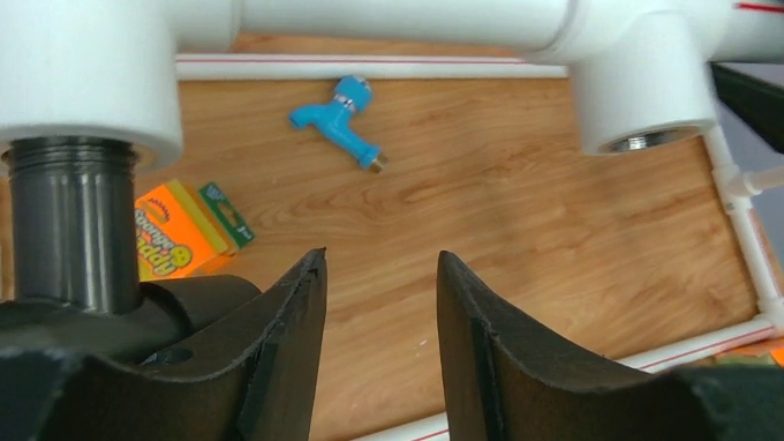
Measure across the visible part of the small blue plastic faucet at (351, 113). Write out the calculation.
Physical span ≈ 7.2 cm
Edge pixels: (334, 144), (369, 85)
Span in pixels = √((369 - 334)² + (144 - 85)²) = 69 px
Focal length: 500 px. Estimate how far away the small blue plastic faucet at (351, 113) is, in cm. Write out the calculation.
Distance = focal length × physical span / span in pixels = 500 × 7.2 / 69 = 52.2 cm
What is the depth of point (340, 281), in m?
0.49
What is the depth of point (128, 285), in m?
0.09
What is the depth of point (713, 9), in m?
0.15
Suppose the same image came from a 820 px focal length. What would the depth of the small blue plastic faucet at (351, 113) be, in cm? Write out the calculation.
Distance = focal length × physical span / span in pixels = 820 × 7.2 / 69 = 85.6 cm
